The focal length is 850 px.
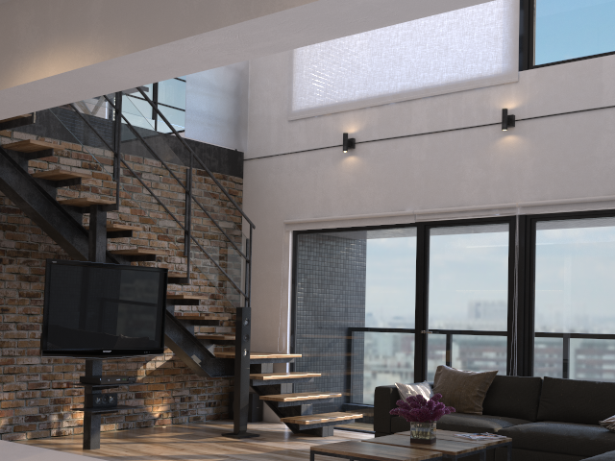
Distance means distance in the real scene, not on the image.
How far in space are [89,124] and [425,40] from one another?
10.8ft

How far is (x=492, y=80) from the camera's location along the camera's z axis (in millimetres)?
7704

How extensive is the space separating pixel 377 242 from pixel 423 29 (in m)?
2.06

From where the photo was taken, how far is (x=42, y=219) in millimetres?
6936

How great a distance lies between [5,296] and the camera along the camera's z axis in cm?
719

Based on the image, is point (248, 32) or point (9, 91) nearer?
point (248, 32)

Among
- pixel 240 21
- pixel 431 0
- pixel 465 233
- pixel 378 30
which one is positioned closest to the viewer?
pixel 431 0

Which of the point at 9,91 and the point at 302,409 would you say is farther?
the point at 302,409

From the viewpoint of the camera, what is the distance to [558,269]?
7.22 m

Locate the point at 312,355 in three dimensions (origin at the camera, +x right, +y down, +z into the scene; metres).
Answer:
(0.06, 1.30, 8.78)

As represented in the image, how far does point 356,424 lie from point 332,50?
381 cm

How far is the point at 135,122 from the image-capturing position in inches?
282

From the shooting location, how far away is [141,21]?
146 inches

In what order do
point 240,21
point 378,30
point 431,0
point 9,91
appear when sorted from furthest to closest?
point 378,30 > point 9,91 > point 240,21 > point 431,0

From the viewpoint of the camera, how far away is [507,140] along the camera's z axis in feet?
24.8

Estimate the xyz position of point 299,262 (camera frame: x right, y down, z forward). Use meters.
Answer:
(-0.09, 0.34, 9.01)

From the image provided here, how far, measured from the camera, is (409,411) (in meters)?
5.05

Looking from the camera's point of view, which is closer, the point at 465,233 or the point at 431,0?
the point at 431,0

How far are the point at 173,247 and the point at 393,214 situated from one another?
2.27m

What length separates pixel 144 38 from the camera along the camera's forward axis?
3.68 m

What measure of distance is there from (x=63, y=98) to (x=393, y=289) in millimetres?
4451

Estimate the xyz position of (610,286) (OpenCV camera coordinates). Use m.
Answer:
(2.47, 0.46, 6.93)

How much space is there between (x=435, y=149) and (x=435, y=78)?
666mm
